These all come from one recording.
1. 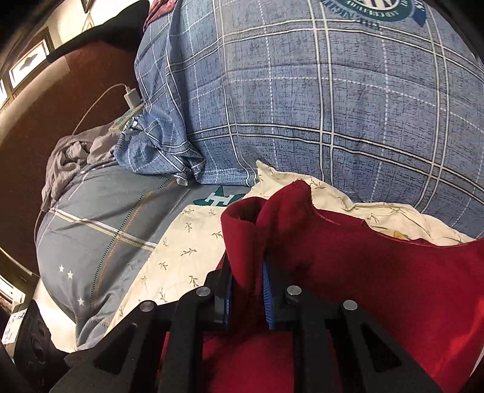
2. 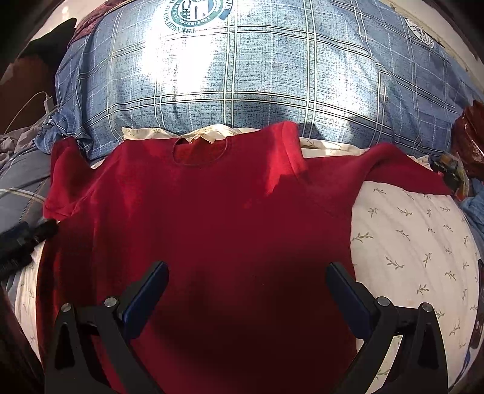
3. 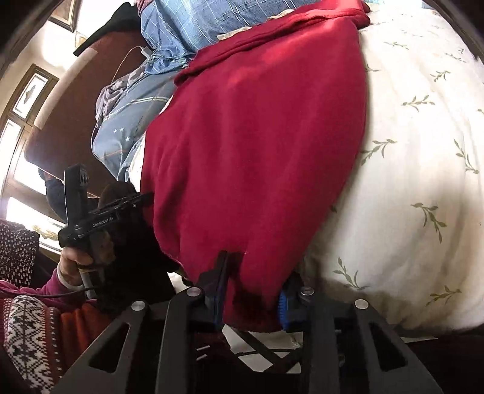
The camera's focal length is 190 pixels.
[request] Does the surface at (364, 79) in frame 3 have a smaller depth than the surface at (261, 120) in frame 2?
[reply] yes
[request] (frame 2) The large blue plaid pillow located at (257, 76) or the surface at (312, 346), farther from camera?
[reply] the large blue plaid pillow located at (257, 76)
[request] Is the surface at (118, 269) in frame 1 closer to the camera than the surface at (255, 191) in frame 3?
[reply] no
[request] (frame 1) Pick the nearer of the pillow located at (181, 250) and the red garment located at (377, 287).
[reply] the red garment
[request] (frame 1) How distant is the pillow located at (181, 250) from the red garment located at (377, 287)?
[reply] 24.6 cm
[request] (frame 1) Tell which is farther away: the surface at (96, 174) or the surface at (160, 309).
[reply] the surface at (96, 174)
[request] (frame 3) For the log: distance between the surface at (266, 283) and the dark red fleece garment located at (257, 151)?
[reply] 9.3 cm
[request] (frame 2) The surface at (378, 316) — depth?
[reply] 5.4 cm
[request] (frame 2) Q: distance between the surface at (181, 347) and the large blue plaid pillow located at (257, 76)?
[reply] 38.6 cm
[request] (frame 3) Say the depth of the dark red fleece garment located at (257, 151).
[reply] 13.5 cm
